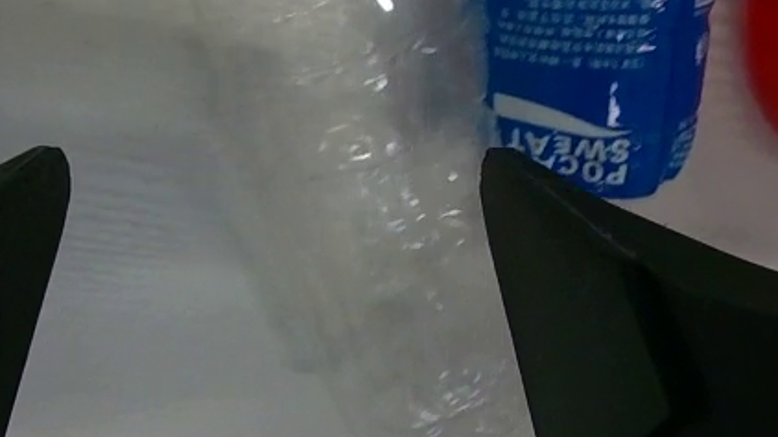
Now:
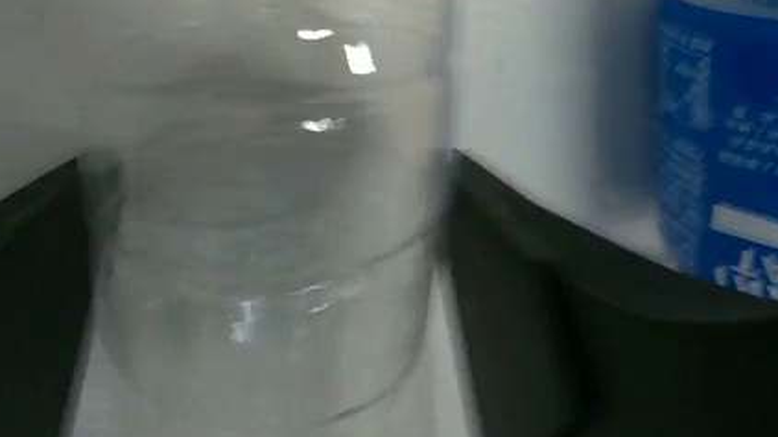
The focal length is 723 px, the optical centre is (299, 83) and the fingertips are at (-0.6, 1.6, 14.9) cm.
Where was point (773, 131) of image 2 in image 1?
[526, 27]
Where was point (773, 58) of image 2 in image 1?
out of view
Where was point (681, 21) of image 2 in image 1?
out of view
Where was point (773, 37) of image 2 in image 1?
out of view
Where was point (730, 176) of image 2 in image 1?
[502, 66]
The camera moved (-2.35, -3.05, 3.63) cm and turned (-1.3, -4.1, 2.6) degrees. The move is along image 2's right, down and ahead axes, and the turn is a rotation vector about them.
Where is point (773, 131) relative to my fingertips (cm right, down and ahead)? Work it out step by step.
In image 1: (526, 27)
Lens distortion: small
Corrected for the turn = (526, 27) rotated by (1.3, 4.1, -2.6) degrees = (582, -3)
Parallax in x = 582 - 773 = -191 px
Pixels from centre = 582 - 299 = 283 px
Depth = (focal length × move right - pixels from centre × move ahead) / parallax = (723 × (-2.35) - 283 × 3.63) / (-191) = (-1699.05 - 1027.29) / (-191) = -2726.34 / (-191) = 14.3 cm
Right of the camera = (x - centre x) × depth / focal length = (773 - 299) × 14.3 / 723 = 9.4 cm
Down from the camera = (y - centre y) × depth / focal length = (131 - 83) × 14.3 / 723 = 0.9 cm
Offset = (right, down, depth) - fingertips = (9.4, 0.9, 14.3) - (-0.6, 1.6, 14.9) = (10.0, -0.7, -0.6) cm
Between the fingers? no
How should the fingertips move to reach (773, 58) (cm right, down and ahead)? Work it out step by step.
In image 1: out of view, so can't triangulate
Depth by eye ≈ 13.7 cm
Right of the camera = (x - centre x) × depth / focal length = (773 - 299) × 13.7 / 723 = 9.0 cm
Down from the camera = (y - centre y) × depth / focal length = (58 - 83) × 13.7 / 723 = -0.5 cm
Offset = (right, down, depth) - fingertips = (9.0, -0.5, 13.7) - (-0.6, 1.6, 14.9) = (9.6, -2.1, -1.2) cm
Between the fingers? no
